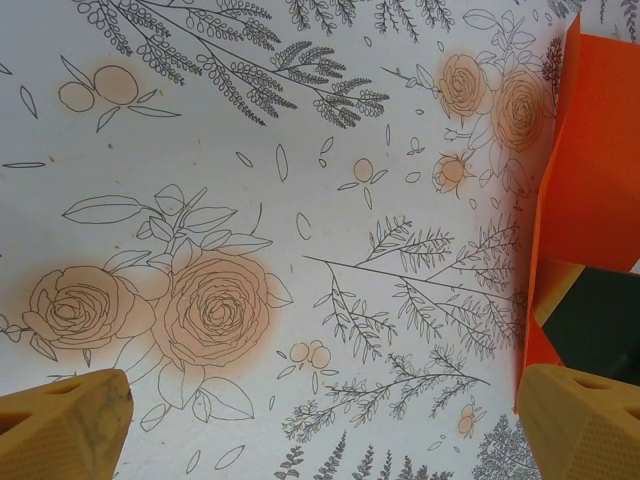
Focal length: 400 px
Q1. For the point at (103, 60) and the point at (403, 199), which is farther from the camera?
A1. point at (403, 199)

Q2. Which has the lower depth value, the point at (494, 186) or the point at (398, 147)?
A2. point at (398, 147)

Q3. Please report the distance between the lens and the point at (288, 344). (in meters) Digits only.
A3. 0.153

Q4. Between the point at (385, 222) and the point at (523, 125), which is nearer the lens?
A4. point at (385, 222)

